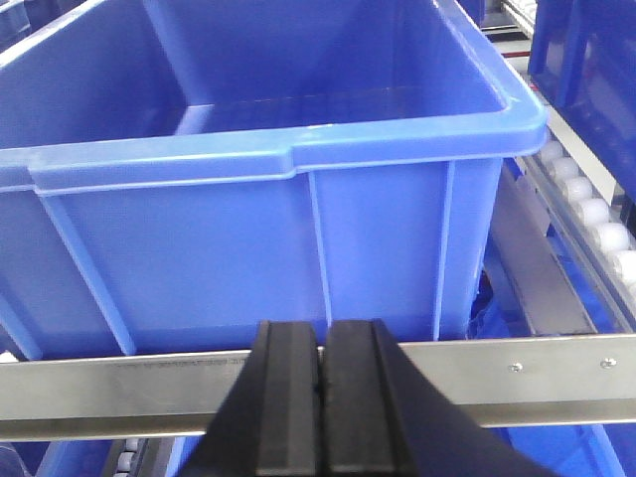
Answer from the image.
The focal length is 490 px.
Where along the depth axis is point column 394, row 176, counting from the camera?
0.237 meters or so.
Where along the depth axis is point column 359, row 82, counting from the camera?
0.644 meters or so.
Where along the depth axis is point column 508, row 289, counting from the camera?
0.327 meters or so.
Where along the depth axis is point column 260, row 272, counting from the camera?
0.281 meters or so.
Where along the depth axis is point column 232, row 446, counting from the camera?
0.073 meters or so.
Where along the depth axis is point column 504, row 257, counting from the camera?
0.352 meters or so.
